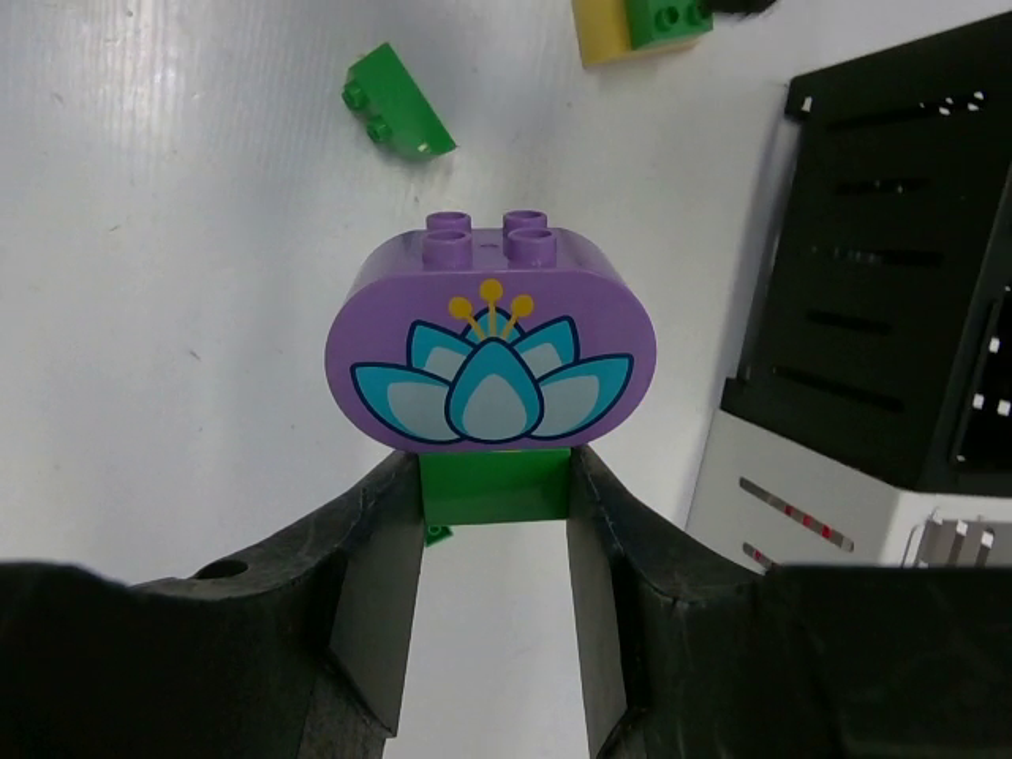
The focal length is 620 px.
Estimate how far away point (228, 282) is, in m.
0.270
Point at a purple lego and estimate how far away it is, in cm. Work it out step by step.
Position in the image: (503, 339)
Edge pixels: (329, 334), (651, 327)
Size in pixels = sqrt((651 - 329)^2 + (334 - 327)^2) = 322 px
True size ≈ 6.1 cm
Distance = focal length * true size / size in pixels = 620 * 6.1 / 322 = 11.7 cm
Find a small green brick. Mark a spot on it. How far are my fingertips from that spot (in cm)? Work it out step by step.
Where the fingertips would meet: at (496, 453), depth ≈ 14.9 cm
Small green brick: at (381, 94), depth ≈ 24.5 cm
Forward = object depth - fingertip depth = 24.5 - 14.9 = 9.6 cm
Right of the fingertips ≈ -4.9 cm
Down from the fingertips ≈ -13.1 cm
Total distance = sqrt(forward^2 + right^2 + down^2) = sqrt(9.6^2 + (-4.9)^2 + (-13.1)^2) = 17.0 cm
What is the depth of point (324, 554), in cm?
8.0
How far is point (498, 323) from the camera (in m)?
0.115
